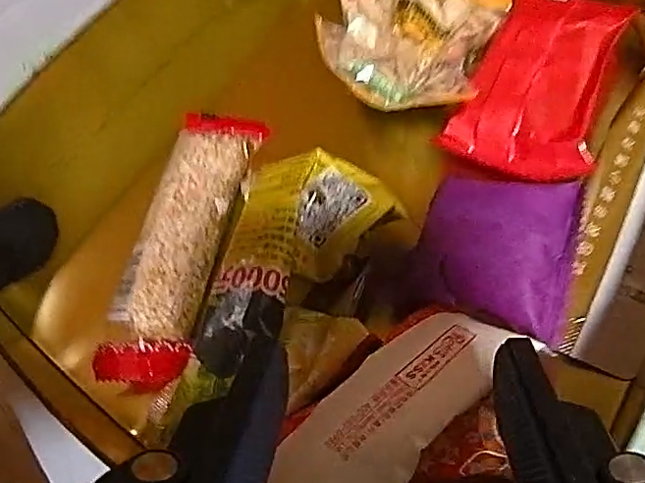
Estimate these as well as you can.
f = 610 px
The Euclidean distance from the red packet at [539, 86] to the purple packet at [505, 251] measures 8 centimeters.
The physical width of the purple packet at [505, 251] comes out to 5 centimeters.
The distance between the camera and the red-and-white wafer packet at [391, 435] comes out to 15 centimeters.
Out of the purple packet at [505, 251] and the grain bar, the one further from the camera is the grain bar.
